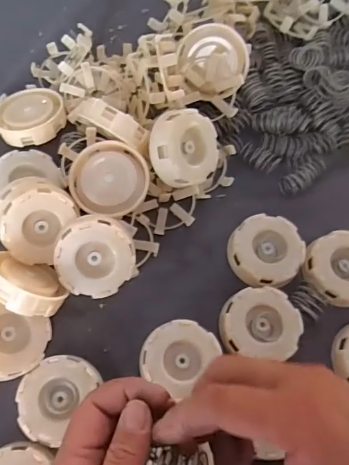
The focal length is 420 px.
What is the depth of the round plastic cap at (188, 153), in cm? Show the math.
Edge pixels: (184, 108), (184, 187)
Actual size ~ 7.0 cm
Apparent size = 187 - 108 = 79 px
Distance = focal length * actual size / apparent size = 420 * 7.0 / 79 = 37.2 cm
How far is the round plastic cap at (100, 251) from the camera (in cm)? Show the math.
Edge pixels: (95, 214), (95, 298)
Actual size ~ 7.0 cm
Apparent size = 298 - 214 = 84 px
Distance = focal length * actual size / apparent size = 420 * 7.0 / 84 = 35.0 cm
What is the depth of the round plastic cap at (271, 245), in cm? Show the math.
Edge pixels: (226, 250), (306, 250)
Actual size ~ 7.3 cm
Apparent size = 306 - 226 = 80 px
Distance = focal length * actual size / apparent size = 420 * 7.3 / 80 = 38.3 cm
